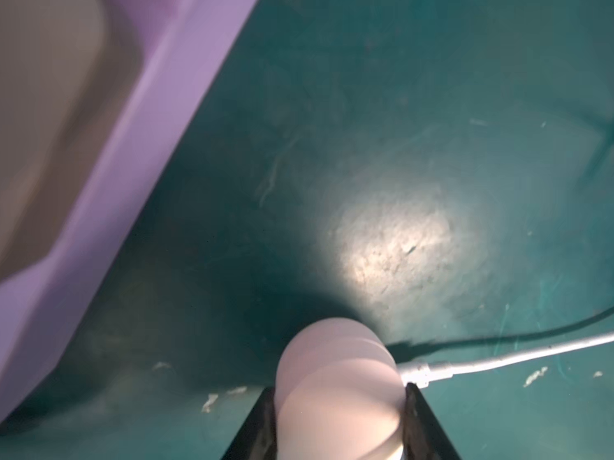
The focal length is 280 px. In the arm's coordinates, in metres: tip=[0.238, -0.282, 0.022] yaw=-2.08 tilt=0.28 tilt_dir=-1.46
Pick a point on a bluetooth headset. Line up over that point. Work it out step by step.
Bluetooth headset: at (335, 376)
Where the gripper would land: (338, 391)
Gap right in the image ≈ -0.004 m
Gap up in the image ≈ 0.020 m
Image right, in the arm's axes = (cos(yaw), sin(yaw)) = (cos(-2.08), sin(-2.08)) = (-0.487, -0.873)
Image up, in the arm's axes = (-sin(yaw), cos(yaw)) = (0.873, -0.487)
Move = gap right × image right + gap up × image up = -0.004 × (-0.487, -0.873) + 0.020 × (0.873, -0.487) = (0.019, -0.006) m
New position = tip + move = (0.238, -0.282) + (0.019, -0.006) = (0.257, -0.288) m
Length of the move = √(0.019² + (-0.006)²) = 0.01992 m
Lined up to begin with (within 0.02 m)? 0.01992 < 0.02, so yes
